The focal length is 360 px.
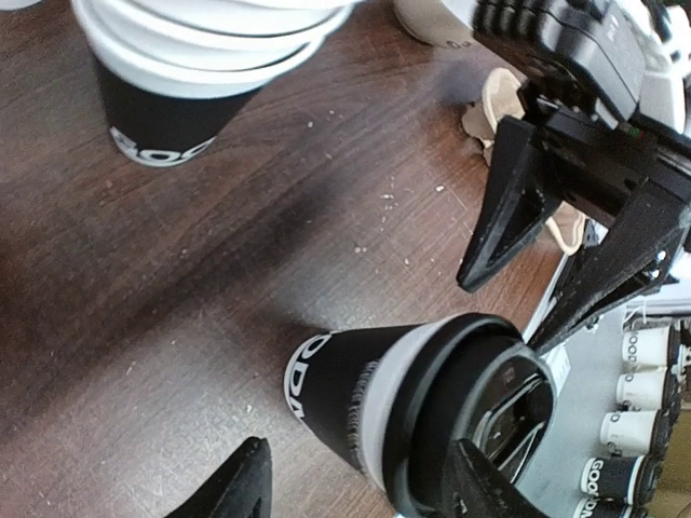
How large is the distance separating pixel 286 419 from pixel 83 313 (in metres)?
0.129

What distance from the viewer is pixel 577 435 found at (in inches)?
17.35

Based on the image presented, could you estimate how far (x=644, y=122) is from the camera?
10.0 cm

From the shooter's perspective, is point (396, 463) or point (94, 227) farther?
point (94, 227)

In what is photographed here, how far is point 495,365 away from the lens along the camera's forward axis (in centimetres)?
10.8

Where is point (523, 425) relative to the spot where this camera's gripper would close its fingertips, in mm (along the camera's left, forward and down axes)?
(-66, 33, 10)

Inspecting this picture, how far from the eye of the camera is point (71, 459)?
5.06 inches

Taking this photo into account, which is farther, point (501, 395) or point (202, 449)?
point (202, 449)

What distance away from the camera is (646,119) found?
10.1 cm

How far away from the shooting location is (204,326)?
180 mm

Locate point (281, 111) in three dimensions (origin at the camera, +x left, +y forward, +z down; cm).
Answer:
(4.8, 21.6, -10.2)

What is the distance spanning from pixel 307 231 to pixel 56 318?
5.99 inches

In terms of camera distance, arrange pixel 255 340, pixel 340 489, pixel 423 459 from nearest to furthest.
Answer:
1. pixel 423 459
2. pixel 255 340
3. pixel 340 489

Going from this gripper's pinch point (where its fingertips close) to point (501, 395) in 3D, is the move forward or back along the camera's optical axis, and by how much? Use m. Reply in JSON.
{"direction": "forward", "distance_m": 0.018}

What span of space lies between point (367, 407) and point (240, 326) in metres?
0.100

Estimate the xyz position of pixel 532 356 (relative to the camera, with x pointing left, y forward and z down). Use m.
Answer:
(-0.067, 0.124, 0.033)

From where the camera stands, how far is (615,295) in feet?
0.425

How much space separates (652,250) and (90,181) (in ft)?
0.807

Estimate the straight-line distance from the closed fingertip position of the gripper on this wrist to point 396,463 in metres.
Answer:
0.016

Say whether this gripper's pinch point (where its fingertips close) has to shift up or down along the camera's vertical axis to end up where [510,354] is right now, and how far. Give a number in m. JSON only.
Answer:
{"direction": "up", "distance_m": 0.024}

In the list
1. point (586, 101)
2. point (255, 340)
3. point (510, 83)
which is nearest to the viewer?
point (586, 101)

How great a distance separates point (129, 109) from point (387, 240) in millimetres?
188

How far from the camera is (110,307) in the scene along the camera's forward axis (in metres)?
0.152

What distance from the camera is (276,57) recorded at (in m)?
0.093

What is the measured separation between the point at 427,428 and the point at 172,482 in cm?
15.0

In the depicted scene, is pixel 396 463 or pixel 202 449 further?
pixel 202 449

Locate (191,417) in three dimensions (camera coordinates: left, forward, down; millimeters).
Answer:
(88, 170, 79)
